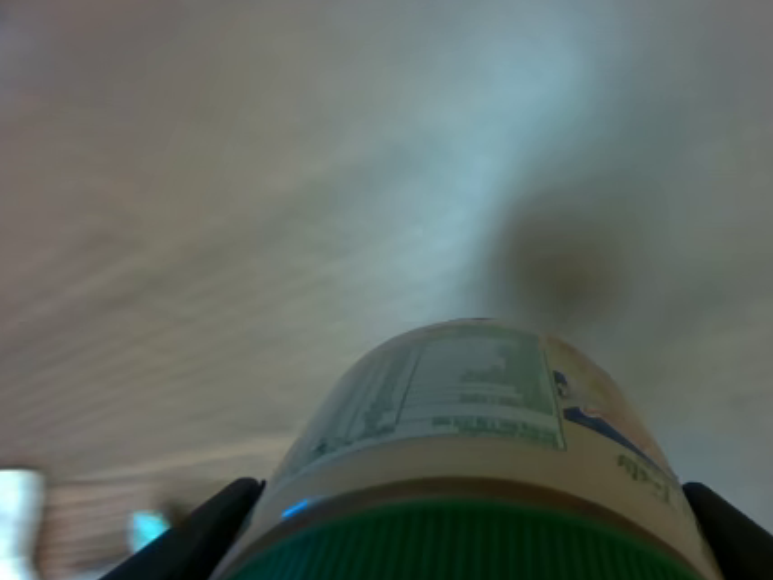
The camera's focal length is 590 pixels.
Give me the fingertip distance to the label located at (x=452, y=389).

2.5 cm.

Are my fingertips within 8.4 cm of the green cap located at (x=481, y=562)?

Yep.

